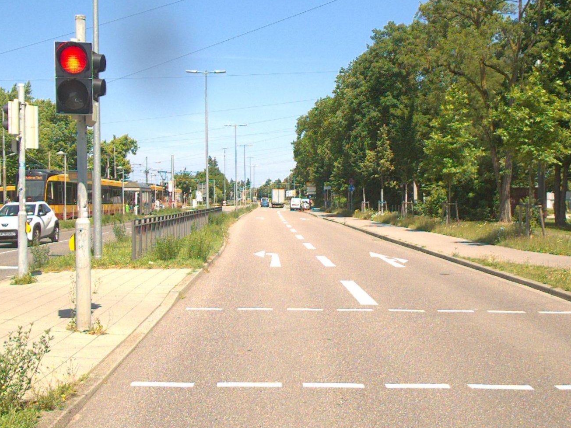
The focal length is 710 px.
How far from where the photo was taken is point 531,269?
14.8 m

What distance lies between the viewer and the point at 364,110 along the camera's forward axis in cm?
5981

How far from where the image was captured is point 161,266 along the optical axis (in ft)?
47.8

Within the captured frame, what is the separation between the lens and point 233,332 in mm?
8079

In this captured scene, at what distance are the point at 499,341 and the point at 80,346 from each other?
4.39m

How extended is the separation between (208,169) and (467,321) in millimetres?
33570

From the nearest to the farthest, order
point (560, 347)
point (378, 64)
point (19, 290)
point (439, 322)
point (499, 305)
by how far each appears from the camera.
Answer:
point (560, 347) < point (439, 322) < point (499, 305) < point (19, 290) < point (378, 64)

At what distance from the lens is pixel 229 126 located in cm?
7109

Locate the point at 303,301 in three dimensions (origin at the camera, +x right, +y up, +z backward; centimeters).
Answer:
(27, -125, -1063)

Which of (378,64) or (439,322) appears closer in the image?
(439,322)

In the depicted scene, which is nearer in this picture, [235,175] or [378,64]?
[378,64]

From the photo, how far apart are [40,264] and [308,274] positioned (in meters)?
5.65

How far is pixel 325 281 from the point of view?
519 inches

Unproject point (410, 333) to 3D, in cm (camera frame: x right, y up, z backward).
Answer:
(143, -130, -807)

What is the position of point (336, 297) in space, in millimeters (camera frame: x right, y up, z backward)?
(794, -1241, -11065)

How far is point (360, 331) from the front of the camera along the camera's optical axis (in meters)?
8.22

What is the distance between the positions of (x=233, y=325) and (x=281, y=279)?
499cm

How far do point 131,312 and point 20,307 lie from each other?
1474 millimetres

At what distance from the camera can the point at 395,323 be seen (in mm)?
8853

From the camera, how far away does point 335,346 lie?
7400mm

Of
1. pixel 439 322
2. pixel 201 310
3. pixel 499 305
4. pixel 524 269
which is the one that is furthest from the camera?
pixel 524 269

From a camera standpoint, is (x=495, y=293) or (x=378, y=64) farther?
(x=378, y=64)

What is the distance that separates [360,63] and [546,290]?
52.1m
